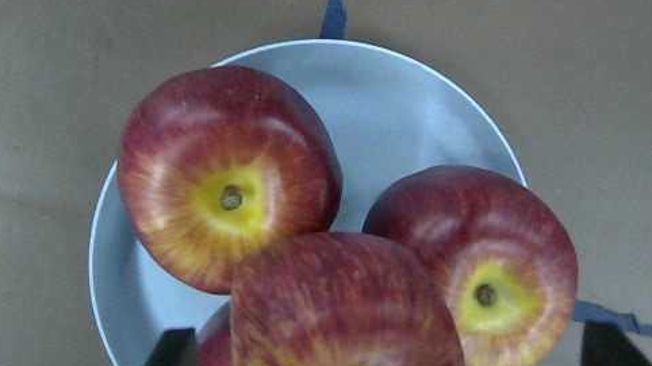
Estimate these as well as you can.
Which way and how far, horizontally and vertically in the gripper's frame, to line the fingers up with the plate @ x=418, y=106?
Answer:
right: 0.020m, up: 0.050m
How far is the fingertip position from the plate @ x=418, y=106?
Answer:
0.124m
